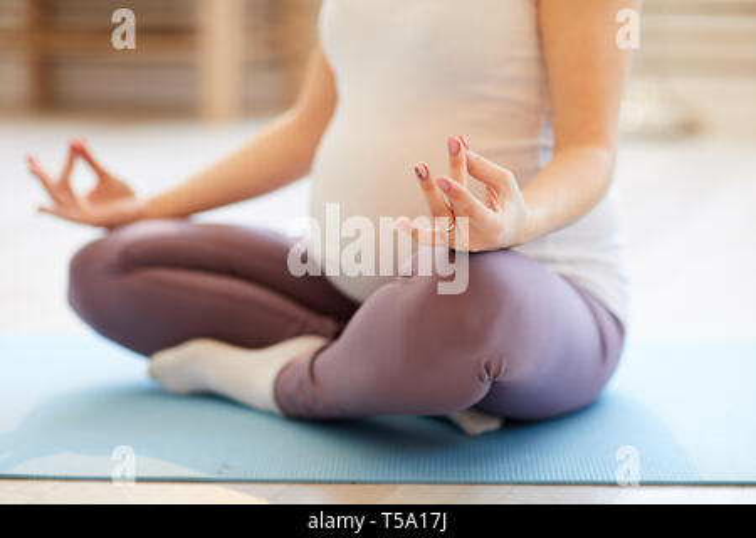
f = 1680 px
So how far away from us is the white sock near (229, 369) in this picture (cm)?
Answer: Approximately 196 cm.
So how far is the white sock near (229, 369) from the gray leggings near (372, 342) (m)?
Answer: Approximately 0.29 m.
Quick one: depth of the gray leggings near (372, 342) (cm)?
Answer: Approximately 173 cm.
